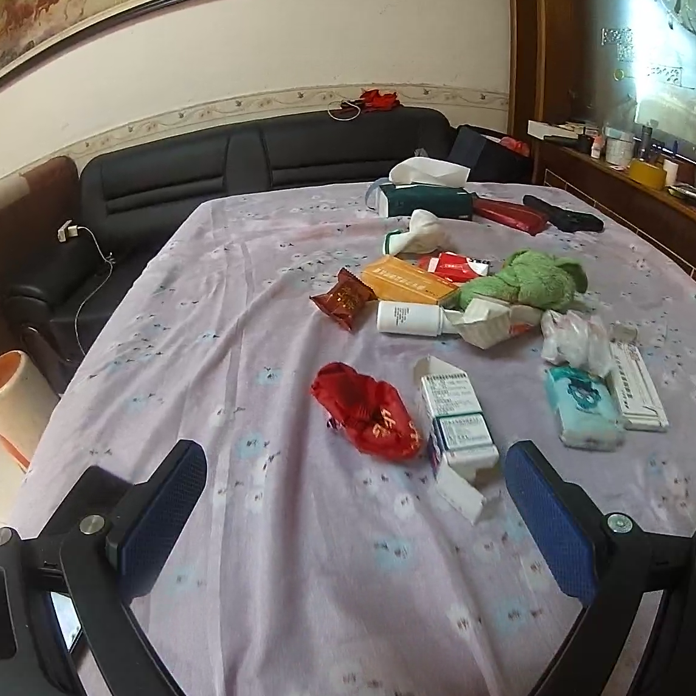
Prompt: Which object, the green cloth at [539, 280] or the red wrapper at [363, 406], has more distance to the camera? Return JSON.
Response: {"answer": "green cloth"}

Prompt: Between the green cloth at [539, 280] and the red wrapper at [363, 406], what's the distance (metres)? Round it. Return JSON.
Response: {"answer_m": 0.21}

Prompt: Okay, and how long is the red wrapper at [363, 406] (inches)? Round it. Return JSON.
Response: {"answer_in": 3}

